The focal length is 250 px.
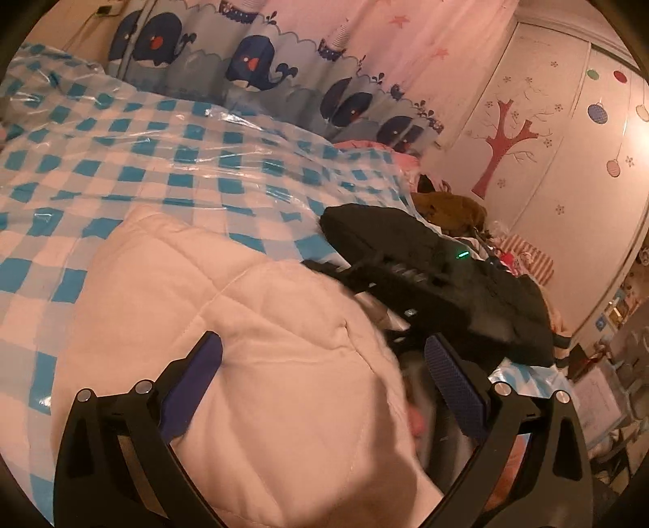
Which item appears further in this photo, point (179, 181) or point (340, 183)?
point (340, 183)

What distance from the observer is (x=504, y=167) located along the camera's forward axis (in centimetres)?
110.6

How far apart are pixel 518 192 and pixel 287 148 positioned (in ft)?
4.13

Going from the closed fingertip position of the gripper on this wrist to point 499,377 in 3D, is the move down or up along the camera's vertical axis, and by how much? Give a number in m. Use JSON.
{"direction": "down", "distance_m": 0.151}

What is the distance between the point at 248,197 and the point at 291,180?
0.575 feet

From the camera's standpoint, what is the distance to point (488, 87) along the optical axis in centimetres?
108.1

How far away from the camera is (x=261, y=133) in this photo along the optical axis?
0.68 m

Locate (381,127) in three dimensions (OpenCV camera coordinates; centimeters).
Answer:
(30.0, -70.5, 112.4)

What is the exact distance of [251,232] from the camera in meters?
0.40

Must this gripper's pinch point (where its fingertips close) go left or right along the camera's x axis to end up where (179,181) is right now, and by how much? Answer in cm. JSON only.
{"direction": "left", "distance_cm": 28.8}

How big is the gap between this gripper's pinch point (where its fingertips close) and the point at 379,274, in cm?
6.7

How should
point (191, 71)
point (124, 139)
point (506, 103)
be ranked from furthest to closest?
point (506, 103) > point (191, 71) > point (124, 139)

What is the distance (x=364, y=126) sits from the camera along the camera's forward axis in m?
1.09

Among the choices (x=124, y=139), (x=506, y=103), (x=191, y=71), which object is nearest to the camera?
(x=124, y=139)

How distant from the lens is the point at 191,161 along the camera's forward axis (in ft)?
1.60

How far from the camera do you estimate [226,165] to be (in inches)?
21.32

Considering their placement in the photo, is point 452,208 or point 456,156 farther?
point 456,156

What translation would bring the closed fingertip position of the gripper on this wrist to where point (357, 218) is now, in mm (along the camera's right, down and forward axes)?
(72, -132, 377)

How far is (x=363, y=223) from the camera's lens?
0.50m

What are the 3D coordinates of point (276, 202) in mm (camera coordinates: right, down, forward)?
(-100, -139, 531)

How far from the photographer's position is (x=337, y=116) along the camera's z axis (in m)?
0.99

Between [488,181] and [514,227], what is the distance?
0.32 m

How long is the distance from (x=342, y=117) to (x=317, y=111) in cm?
16.8

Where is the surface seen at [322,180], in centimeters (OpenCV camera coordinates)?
(0.0, -24.8, 70.1)

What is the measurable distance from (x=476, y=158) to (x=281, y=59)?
1.25 meters

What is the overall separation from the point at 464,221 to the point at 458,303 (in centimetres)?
110.3
